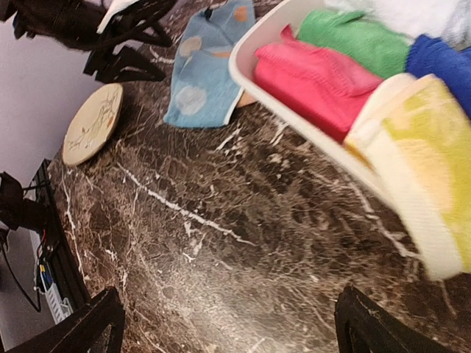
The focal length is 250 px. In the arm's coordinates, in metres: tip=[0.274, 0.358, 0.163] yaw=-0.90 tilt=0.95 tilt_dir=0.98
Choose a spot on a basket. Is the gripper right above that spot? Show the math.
Basket: at (312, 137)
Where the gripper would land: (293, 292)
Gap right in the image ≈ 0.039 m
Gap up in the image ≈ 0.112 m
Image right, in the arm's axes = (cos(yaw), sin(yaw)) = (cos(-0.90), sin(-0.90)) = (0.622, -0.783)
Image up, in the arm's axes = (-sin(yaw), cos(yaw)) = (0.783, 0.622)
Move = gap right * image right + gap up * image up = 0.039 * (0.622, -0.783) + 0.112 * (0.783, 0.622) = (0.112, 0.039) m
New position = tip + move = (0.274, 0.358) + (0.112, 0.039) = (0.386, 0.397) m
Distance to move = sqrt(0.112^2 + 0.039^2) = 0.119 m
Lined up (within 0.02 m)? 0.119 >= 0.02, so no
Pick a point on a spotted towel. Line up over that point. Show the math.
Spotted towel: at (202, 73)
Where the gripper would land: (293, 292)
Gap right in the image ≈ -0.090 m
Gap up in the image ≈ 0.287 m
Image right, in the arm's axes = (cos(yaw), sin(yaw)) = (cos(-0.90), sin(-0.90)) = (0.622, -0.783)
Image up, in the arm's axes = (-sin(yaw), cos(yaw)) = (0.783, 0.622)
Move = gap right * image right + gap up * image up = -0.090 * (0.622, -0.783) + 0.287 * (0.783, 0.622) = (0.169, 0.249) m
New position = tip + move = (0.274, 0.358) + (0.169, 0.249) = (0.443, 0.607) m
Distance to move = sqrt(0.169^2 + 0.249^2) = 0.301 m
Already lined up (within 0.02 m)? 0.301 >= 0.02, so no
